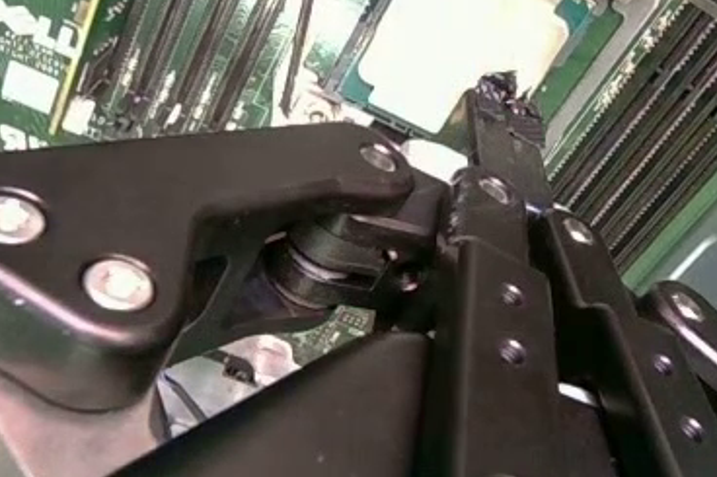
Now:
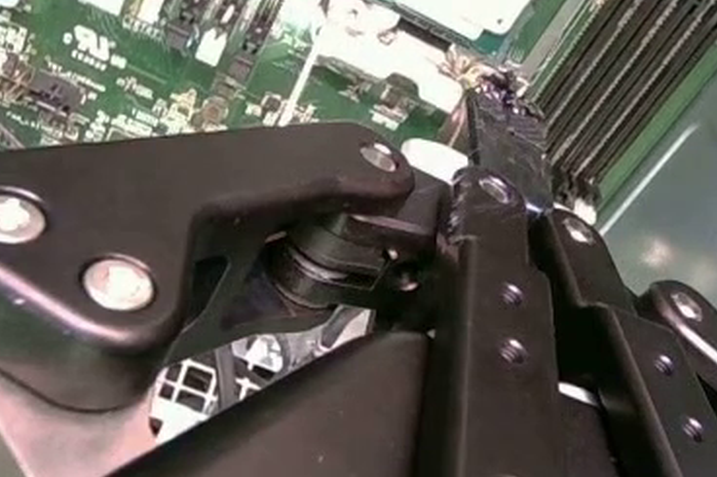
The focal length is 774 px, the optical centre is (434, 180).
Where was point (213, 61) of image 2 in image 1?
hidden
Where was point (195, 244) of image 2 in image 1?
on the gripper
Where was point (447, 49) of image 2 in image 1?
hidden
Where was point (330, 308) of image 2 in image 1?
on the gripper
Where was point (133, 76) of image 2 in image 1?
hidden
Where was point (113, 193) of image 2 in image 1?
on the gripper
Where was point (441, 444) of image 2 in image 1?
on the gripper
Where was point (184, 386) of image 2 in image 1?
out of view
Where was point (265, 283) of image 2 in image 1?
on the gripper
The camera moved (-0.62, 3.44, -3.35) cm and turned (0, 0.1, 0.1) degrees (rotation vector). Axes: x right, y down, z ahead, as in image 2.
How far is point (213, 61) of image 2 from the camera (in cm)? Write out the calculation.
Match in image 1: hidden, so can't triangulate
Estimated depth ≈ 23.3 cm
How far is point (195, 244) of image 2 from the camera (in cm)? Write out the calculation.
Match in image 1: it moves with the camera, so can't triangulate
Estimated depth ≈ 8.3 cm
